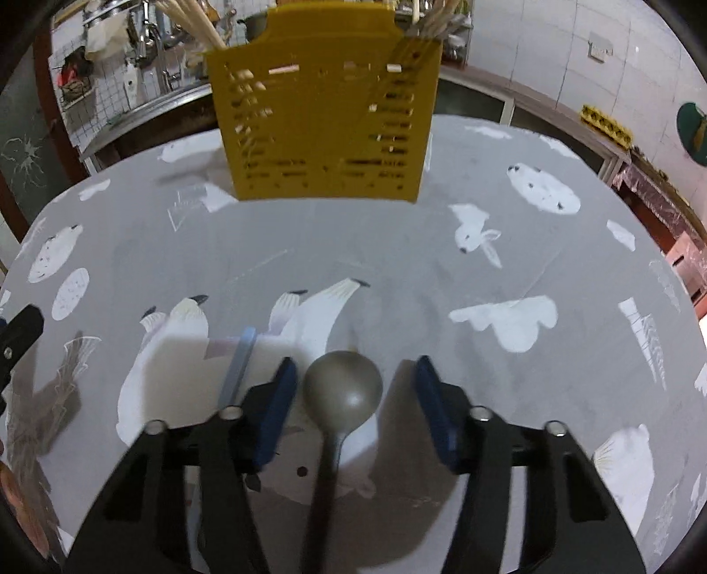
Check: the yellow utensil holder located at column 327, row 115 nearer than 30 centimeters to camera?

yes

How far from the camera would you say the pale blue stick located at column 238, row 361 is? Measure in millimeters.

About 128 millimeters from the camera.

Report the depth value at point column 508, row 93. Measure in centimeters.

Somewhere near 78.1 centimeters.

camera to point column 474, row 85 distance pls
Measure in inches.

34.7 inches or so.

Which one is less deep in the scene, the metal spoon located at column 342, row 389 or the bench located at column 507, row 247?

The nearer one is the metal spoon.

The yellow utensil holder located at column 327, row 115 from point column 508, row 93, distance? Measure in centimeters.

Looks like 116.0 centimeters.

